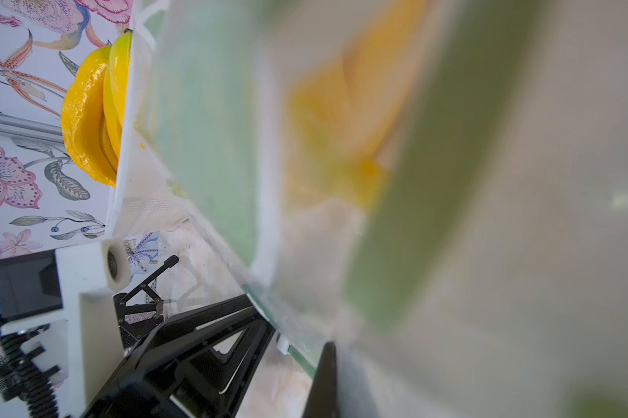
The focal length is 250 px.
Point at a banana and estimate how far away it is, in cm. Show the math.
Position in the image: (82, 109)
Edge pixels: (84, 60), (89, 174)
Apparent size = sqrt((89 - 84)^2 + (174 - 60)^2) = 114 px
Physical size: about 14.3 cm
Distance from the camera = focal length * physical size / apparent size = 250 * 14.3 / 114 = 31.4 cm
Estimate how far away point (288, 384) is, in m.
0.194
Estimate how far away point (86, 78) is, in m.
0.314
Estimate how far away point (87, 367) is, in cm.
12.6
